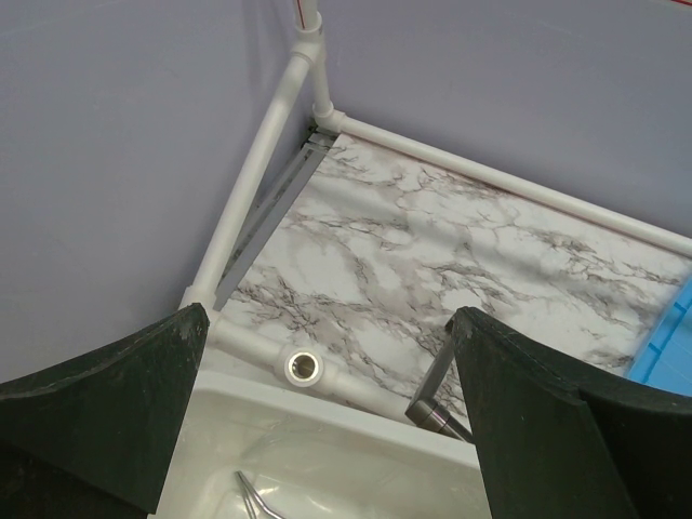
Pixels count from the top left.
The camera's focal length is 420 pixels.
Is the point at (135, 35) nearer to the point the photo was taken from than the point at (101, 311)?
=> yes
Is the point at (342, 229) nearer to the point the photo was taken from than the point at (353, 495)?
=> no
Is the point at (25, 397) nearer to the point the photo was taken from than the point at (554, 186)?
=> yes
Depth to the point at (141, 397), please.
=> 10.1 cm
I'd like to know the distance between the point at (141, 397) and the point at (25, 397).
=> 3.2 cm
